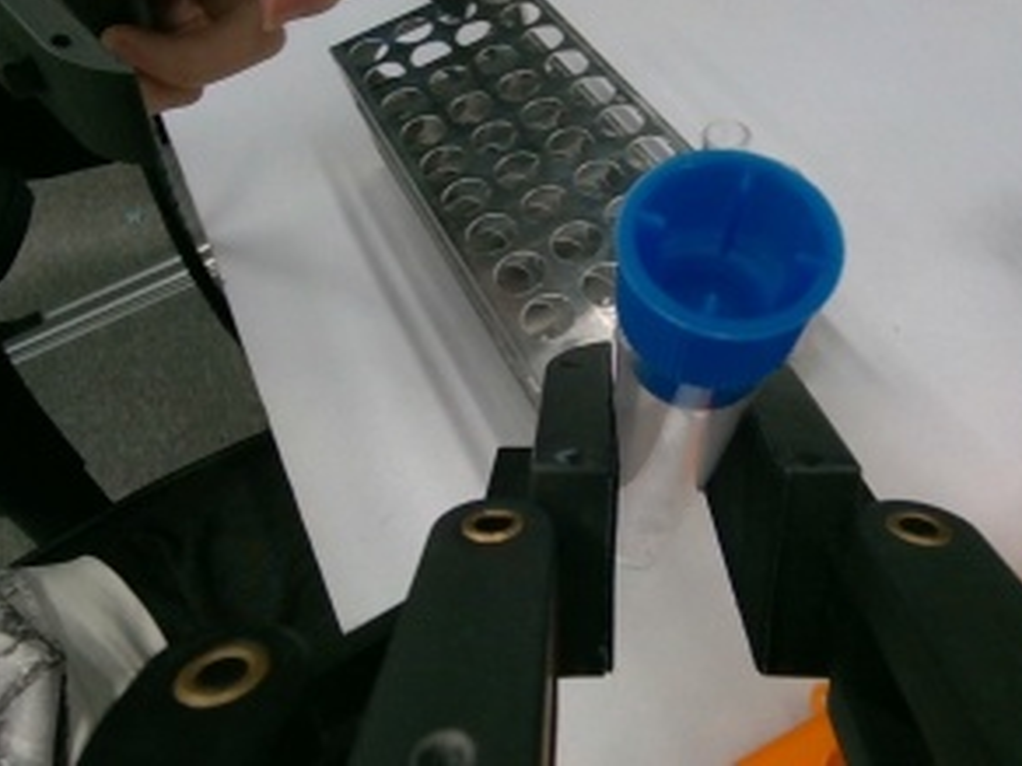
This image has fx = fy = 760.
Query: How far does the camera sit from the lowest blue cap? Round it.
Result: 3 in
